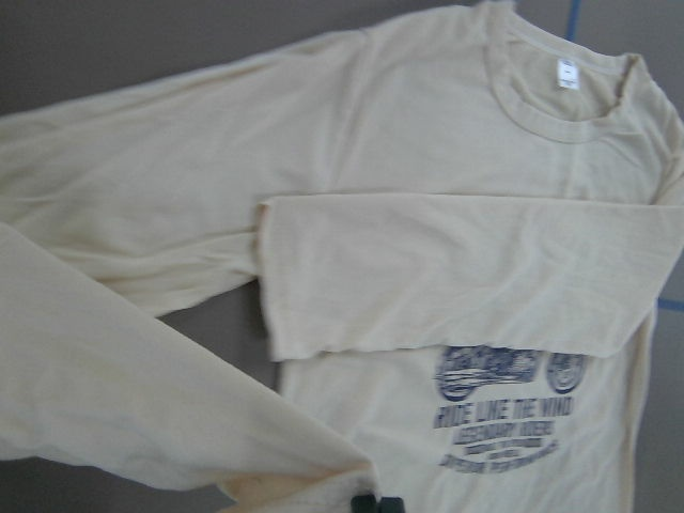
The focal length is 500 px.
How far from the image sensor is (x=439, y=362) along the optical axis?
37.8 cm

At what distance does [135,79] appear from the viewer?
0.879 feet

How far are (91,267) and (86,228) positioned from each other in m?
0.021

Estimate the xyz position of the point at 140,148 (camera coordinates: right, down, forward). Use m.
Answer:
(-0.109, -0.060, 0.269)

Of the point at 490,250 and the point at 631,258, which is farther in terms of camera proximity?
the point at 631,258

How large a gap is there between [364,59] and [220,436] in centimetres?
25.4

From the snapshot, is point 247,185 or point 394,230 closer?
point 247,185

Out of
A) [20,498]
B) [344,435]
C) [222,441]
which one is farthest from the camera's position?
[344,435]

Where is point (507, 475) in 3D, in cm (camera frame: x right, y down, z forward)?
(13.8, 18.1, 41.6)

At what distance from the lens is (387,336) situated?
355 millimetres

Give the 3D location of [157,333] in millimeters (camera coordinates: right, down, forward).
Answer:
(-68, 27, 182)

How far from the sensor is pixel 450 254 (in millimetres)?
375

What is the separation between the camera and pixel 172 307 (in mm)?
283

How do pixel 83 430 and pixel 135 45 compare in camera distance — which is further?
pixel 135 45

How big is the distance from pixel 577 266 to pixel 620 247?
6.0cm

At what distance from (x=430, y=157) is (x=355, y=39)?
0.096m

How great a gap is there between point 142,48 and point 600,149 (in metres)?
0.382

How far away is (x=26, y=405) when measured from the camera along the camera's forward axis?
7.02 inches

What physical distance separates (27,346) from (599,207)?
446 millimetres

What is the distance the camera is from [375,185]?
340 mm

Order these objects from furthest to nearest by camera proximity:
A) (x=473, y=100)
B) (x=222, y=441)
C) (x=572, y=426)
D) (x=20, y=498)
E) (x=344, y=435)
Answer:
(x=572, y=426) > (x=473, y=100) > (x=344, y=435) > (x=20, y=498) > (x=222, y=441)

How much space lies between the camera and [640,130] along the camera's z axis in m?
0.468

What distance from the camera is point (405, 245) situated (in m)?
0.355
